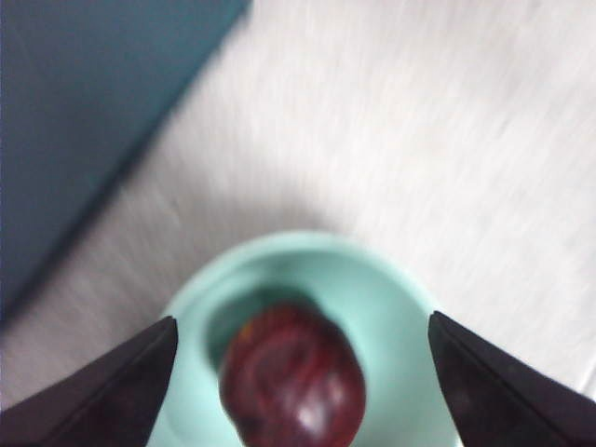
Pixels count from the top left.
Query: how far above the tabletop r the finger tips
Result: 0.091 meters
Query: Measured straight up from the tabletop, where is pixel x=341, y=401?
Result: 0.054 meters
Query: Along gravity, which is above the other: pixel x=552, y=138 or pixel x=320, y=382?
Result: pixel x=320, y=382
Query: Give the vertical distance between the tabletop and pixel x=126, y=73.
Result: 0.000 meters
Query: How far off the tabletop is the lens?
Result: 0.216 meters
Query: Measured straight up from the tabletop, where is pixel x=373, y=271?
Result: 0.040 meters
